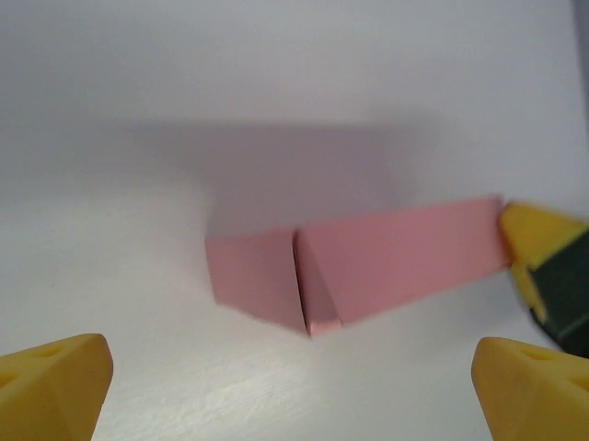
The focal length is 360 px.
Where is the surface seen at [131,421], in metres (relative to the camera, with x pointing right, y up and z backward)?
(-0.088, -0.110, -0.195)

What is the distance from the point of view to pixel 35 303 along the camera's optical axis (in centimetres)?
17.6

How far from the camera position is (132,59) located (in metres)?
0.208

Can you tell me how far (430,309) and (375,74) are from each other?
8.68 inches

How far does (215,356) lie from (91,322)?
7.5 centimetres

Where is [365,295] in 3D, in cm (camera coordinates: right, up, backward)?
(2.9, -3.0, -14.2)

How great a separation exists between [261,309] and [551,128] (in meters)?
0.541

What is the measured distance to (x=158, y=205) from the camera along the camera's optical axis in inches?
8.30

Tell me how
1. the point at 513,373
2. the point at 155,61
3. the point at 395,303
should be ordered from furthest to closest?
the point at 155,61 → the point at 395,303 → the point at 513,373

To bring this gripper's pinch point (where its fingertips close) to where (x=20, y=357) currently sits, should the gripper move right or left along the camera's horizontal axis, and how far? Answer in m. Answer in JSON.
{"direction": "left", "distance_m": 0.059}

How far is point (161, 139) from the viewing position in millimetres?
214

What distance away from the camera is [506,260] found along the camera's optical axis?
19.7 cm

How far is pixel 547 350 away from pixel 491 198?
0.145 m

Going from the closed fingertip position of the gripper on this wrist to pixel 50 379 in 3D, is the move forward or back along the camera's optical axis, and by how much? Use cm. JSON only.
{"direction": "back", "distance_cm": 2.2}

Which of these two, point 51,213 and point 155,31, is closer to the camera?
point 51,213

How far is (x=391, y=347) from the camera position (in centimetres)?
30.6

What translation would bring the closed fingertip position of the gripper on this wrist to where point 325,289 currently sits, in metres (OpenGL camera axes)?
(0.011, 0.009, -0.042)

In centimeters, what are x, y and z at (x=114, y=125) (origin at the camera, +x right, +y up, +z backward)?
(-9.9, 5.3, -20.1)

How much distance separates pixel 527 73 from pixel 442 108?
21.2cm

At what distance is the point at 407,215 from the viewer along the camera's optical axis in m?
0.167

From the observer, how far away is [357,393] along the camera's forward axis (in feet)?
0.927

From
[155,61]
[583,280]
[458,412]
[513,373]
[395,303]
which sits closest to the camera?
[513,373]

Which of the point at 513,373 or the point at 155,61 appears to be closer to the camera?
the point at 513,373

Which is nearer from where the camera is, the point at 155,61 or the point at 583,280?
the point at 583,280

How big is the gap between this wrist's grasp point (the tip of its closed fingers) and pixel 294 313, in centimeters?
5.5

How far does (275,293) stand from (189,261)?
8.2cm

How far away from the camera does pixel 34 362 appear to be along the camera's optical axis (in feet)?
0.242
